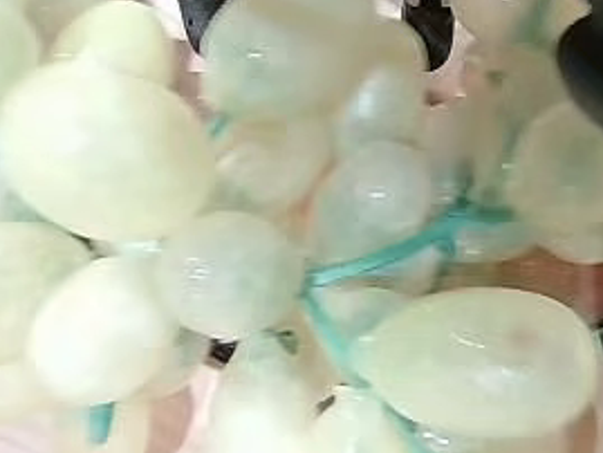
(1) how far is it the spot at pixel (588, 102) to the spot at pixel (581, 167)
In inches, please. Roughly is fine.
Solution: About 2 inches.
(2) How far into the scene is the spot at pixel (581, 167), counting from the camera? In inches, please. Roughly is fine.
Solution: Maybe 4 inches.
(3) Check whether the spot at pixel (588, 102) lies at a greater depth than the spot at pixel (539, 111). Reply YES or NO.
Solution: NO.
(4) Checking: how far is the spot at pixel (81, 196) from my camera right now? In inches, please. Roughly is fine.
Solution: About 4 inches.
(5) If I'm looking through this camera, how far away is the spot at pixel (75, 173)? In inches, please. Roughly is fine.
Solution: Depth: 4 inches.
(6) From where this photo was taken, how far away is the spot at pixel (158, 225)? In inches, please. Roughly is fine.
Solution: Approximately 4 inches.
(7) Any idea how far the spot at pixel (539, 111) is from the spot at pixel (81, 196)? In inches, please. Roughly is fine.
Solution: The distance is about 3 inches.
